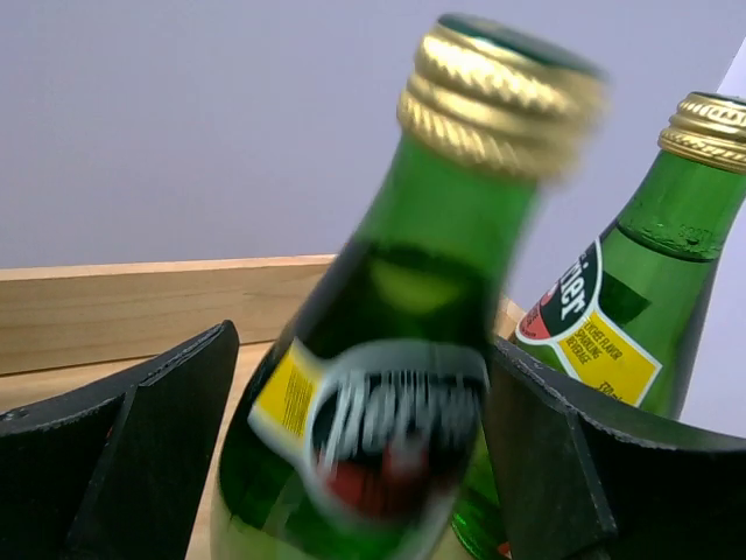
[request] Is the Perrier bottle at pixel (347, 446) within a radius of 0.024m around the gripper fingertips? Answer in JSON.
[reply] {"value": false}
